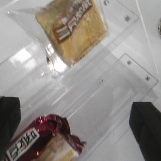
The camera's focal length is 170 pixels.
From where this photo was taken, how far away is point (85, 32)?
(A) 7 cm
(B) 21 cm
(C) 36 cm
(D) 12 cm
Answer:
B
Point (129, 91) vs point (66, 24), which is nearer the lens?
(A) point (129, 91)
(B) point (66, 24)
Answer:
B
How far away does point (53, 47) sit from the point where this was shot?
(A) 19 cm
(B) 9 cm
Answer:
A
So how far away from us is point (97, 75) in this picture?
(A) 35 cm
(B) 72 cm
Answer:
A
